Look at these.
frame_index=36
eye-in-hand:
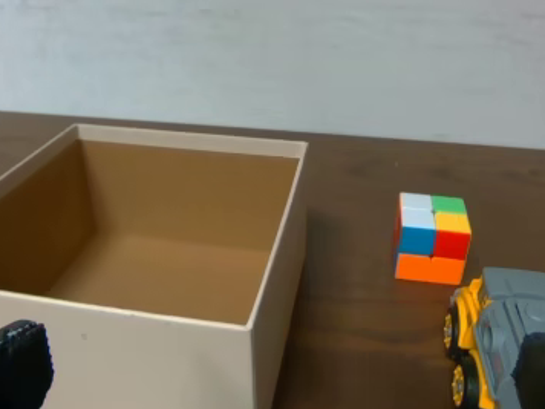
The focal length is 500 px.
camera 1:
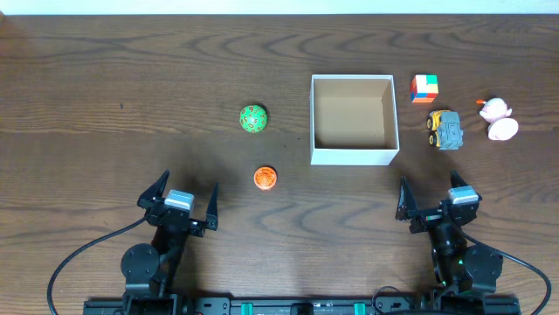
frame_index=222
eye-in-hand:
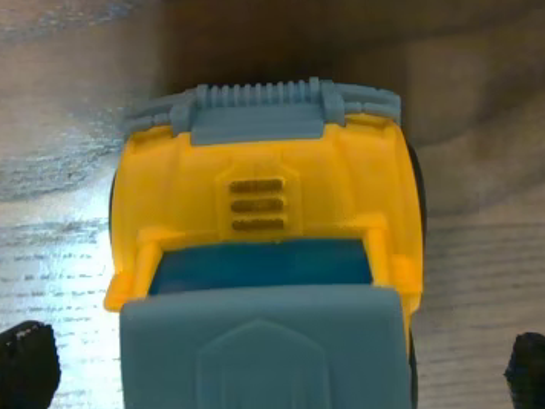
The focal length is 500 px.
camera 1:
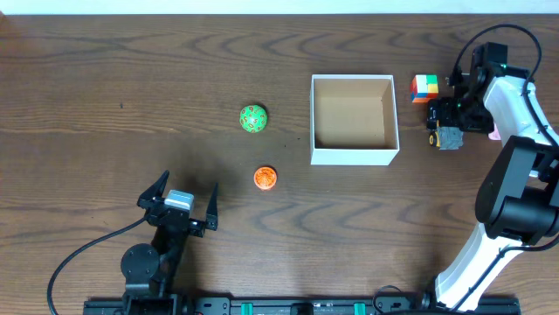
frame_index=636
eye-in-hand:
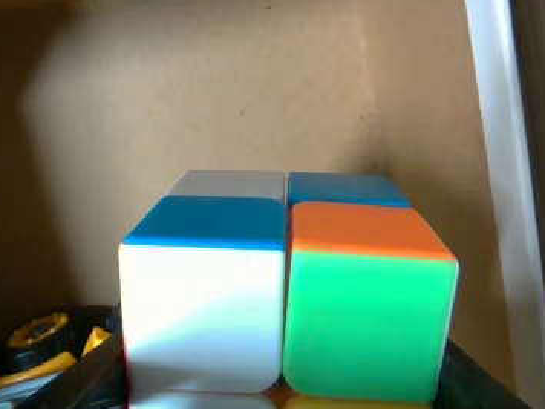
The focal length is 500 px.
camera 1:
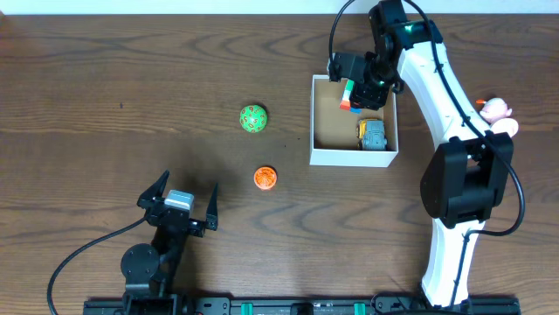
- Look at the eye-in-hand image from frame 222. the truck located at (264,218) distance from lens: 0.08 meters.
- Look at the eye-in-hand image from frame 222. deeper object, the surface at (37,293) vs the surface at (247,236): The surface at (37,293).
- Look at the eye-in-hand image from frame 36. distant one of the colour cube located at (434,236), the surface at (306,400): The colour cube located at (434,236).
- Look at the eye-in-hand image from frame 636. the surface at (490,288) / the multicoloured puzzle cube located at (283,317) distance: 0.06 meters.
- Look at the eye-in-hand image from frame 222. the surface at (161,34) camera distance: 0.11 meters.
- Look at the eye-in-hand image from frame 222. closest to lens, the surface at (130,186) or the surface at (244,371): The surface at (244,371).
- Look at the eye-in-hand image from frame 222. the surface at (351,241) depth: 0.08 meters.
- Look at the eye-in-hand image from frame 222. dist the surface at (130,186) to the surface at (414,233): 0.05 meters.
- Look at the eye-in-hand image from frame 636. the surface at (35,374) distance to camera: 0.18 meters.
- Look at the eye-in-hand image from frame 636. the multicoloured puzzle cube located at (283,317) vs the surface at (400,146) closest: The multicoloured puzzle cube located at (283,317).
